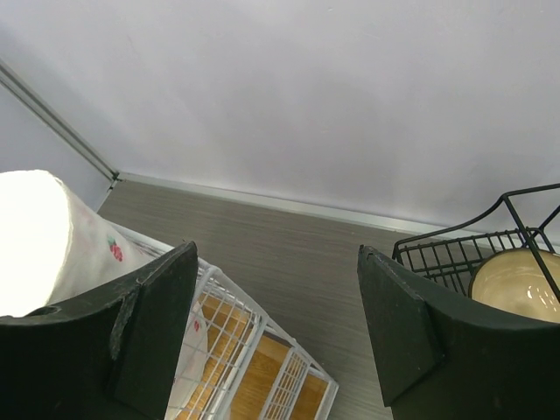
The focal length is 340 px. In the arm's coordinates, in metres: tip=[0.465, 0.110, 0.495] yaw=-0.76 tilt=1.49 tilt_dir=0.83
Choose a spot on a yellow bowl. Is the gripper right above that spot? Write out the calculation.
Yellow bowl: at (510, 283)
Going straight down, the gripper lands at: (355, 393)
Gap right in the image ≈ 0.200 m
Gap up in the image ≈ 0.085 m
Image right, in the arm's axes = (cos(yaw), sin(yaw)) = (cos(-0.76), sin(-0.76)) = (0.725, -0.689)
Image up, in the arm's axes = (-sin(yaw), cos(yaw)) = (0.689, 0.725)
Move = gap right × image right + gap up × image up = 0.200 × (0.725, -0.689) + 0.085 × (0.689, 0.725) = (0.204, -0.076) m
New position = tip + move = (0.465, 0.110) + (0.204, -0.076) = (0.669, 0.034) m
Length of the move = √(0.204² + (-0.076)²) = 0.218 m
Lined up (within 0.02 m)? 0.218 ≥ 0.02, so no
